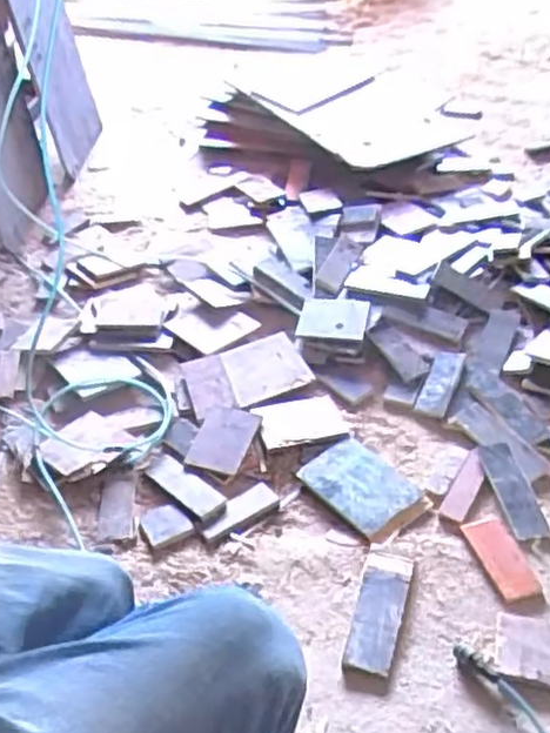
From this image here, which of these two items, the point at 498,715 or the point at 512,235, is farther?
the point at 512,235

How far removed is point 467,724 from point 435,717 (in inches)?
1.80

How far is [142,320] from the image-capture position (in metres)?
1.752

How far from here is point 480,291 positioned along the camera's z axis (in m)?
1.784

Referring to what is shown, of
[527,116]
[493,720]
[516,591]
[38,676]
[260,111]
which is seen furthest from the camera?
[527,116]

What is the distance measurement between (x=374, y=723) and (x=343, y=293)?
0.972 m

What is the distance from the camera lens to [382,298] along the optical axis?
70.50 inches

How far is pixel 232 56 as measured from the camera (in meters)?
2.456

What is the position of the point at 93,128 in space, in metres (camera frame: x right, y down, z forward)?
(-0.534, -0.698, 2.238)

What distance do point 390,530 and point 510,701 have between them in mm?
342

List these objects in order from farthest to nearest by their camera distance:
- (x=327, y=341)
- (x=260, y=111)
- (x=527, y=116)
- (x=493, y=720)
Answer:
(x=527, y=116) → (x=260, y=111) → (x=327, y=341) → (x=493, y=720)

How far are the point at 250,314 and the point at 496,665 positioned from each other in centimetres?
95.4

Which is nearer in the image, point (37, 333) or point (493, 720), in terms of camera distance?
point (493, 720)

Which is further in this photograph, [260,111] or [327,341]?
[260,111]

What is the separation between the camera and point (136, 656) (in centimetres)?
44.0

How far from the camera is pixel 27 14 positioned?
182.2 centimetres

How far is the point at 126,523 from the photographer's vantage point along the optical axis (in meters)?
1.393

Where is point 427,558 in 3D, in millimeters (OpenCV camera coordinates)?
(262, 332, 1314)

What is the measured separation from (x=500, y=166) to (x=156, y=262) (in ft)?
3.487

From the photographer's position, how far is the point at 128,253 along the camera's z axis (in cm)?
198.3

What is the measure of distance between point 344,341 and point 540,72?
144.9cm

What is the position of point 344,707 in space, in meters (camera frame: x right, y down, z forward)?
(0.104, 0.508, 1.122)

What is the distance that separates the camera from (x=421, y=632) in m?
1.216
